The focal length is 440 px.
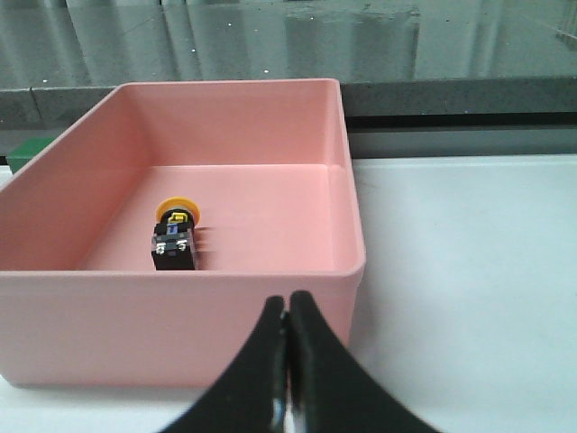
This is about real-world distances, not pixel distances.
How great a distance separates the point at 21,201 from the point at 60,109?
0.803ft

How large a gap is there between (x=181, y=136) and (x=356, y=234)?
338 mm

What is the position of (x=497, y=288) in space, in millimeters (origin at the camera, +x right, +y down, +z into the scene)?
(164, 64, 347)

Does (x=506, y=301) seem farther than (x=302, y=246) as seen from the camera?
No

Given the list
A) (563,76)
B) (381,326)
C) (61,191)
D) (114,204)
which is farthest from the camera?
(563,76)

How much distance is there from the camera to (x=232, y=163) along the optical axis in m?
0.532

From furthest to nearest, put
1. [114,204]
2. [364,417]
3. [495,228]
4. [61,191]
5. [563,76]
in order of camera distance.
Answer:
[563,76], [114,204], [495,228], [61,191], [364,417]

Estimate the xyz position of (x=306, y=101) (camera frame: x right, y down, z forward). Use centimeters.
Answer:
(2.4, -11.5, 48.9)

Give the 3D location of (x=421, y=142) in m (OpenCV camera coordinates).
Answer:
(0.163, -0.077, 0.535)

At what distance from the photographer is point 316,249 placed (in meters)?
0.387

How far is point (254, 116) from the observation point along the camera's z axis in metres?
0.500

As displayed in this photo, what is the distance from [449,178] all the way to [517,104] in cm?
11.1

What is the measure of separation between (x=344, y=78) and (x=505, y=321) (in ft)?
1.005

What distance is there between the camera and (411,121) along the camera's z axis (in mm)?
531

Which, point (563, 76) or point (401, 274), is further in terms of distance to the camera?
point (563, 76)

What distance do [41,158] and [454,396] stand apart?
0.333 metres

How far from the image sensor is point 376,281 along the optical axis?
1.172ft

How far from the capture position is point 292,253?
0.385 m

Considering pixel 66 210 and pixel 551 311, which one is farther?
pixel 66 210

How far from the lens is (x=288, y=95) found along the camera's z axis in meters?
0.486

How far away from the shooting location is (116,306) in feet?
0.767

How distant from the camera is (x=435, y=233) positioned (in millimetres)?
410

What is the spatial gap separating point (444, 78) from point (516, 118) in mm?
104
